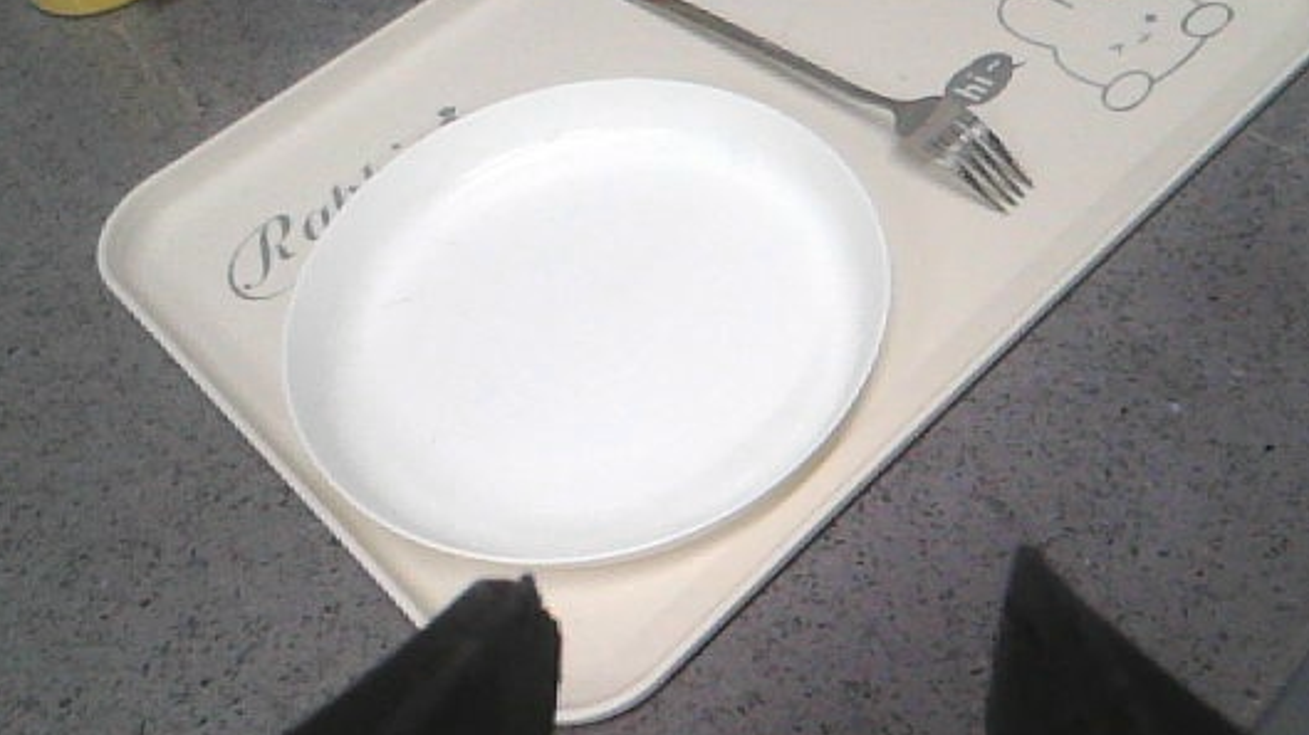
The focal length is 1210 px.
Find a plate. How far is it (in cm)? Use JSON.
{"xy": [587, 320], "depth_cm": 38.0}
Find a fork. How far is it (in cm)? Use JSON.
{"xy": [939, 132], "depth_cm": 39.7}
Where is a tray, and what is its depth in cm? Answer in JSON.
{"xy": [1114, 21], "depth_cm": 44.1}
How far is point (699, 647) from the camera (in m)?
0.319
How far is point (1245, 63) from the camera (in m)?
0.422
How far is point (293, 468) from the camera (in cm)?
35.4
